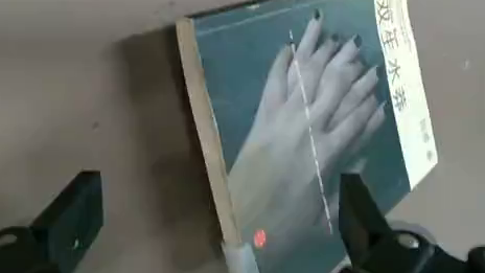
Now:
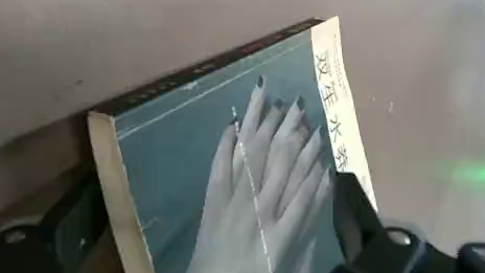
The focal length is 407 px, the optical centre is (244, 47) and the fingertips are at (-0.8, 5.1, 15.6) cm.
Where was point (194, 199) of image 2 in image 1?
[253, 95]
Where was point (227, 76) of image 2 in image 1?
[286, 5]
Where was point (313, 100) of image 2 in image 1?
[371, 41]
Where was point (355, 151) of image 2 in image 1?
[415, 96]
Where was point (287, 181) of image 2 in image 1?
[339, 103]
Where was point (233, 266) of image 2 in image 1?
[284, 156]
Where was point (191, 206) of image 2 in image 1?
[250, 99]
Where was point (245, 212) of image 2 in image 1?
[296, 118]
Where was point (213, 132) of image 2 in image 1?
[272, 47]
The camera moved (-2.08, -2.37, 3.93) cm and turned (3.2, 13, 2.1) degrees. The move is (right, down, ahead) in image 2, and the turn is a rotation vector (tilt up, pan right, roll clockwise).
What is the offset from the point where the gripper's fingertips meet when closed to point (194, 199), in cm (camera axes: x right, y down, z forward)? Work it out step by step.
Same point in image 1: (253, 95)
Lens distortion: small
Without the rotation = (253, 95) rotated by (-3.2, -13, -2.1) degrees = (161, 121)
Shift in y = 121 - 199 = -78 px
Pixels from centre = 121 - 47 = 74 px
Depth = (focal length * move down - pixels from centre * move ahead) / shift = (407 * (-2.37) - 74 * 3.93) / (-78) = (-964.59 - 290.82) / (-78) = -1255.41 / (-78) = 16.1 cm
Right of the camera = (x - centre x) * depth / focal length = (194 - 244) * 16.1 / 407 = -2.0 cm
Down from the camera = (y - centre y) * depth / focal length = (199 - 47) * 16.1 / 407 = 6.0 cm
From the fingertips = (right, down, depth) - fingertips = (-2.0, 6.0, 16.1) - (-0.8, 5.1, 15.6) = (-1.2, 0.9, 0.5) cm
Between the fingers? maybe
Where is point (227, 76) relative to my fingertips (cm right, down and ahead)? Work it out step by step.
Same point in image 1: (286, 5)
Lens distortion: small
Without the rotation = (286, 5) rotated by (-3.2, -13, -2.1) degrees = (192, 28)
Shift in y = 28 - 76 = -48 px
Pixels from centre = 28 - 47 = -19 px
Depth = (focal length * move down - pixels from centre * move ahead) / shift = (407 * (-2.37) - (-19) * 3.93) / (-48) = (-964.59 - (-74.67)) / (-48) = -889.92 / (-48) = 18.5 cm
Right of the camera = (x - centre x) * depth / focal length = (227 - 244) * 18.5 / 407 = -0.8 cm
Down from the camera = (y - centre y) * depth / focal length = (76 - 47) * 18.5 / 407 = 1.3 cm
From the fingertips = (right, down, depth) - fingertips = (-0.8, 1.3, 18.5) - (-0.8, 5.1, 15.6) = (0.0, -3.8, 2.9) cm
Between the fingers? no
